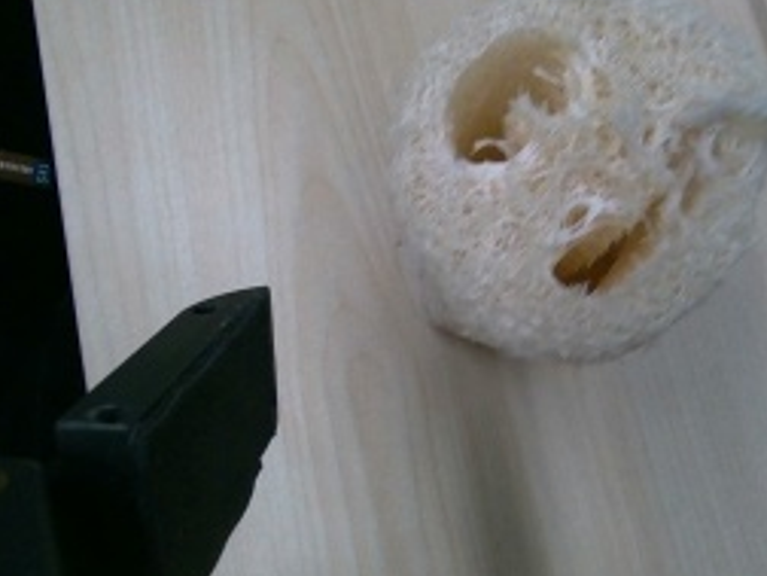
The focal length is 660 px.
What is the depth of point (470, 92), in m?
0.112
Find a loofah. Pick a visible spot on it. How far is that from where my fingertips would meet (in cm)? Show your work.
Where the fingertips would meet: pixel (514, 312), depth: about 11.2 cm
Loofah: pixel (595, 123), depth: about 10.7 cm
Forward = object depth - fingertip depth = 10.7 - 11.2 = -0.5 cm
Right of the fingertips: about 1.3 cm
Down from the fingertips: about -3.1 cm
Distance = sqrt(forward^2 + right^2 + down^2) = sqrt((-0.5)^2 + 1.3^2 + (-3.1)^2) = 3.4 cm
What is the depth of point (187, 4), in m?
0.195
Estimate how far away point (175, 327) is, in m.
0.084
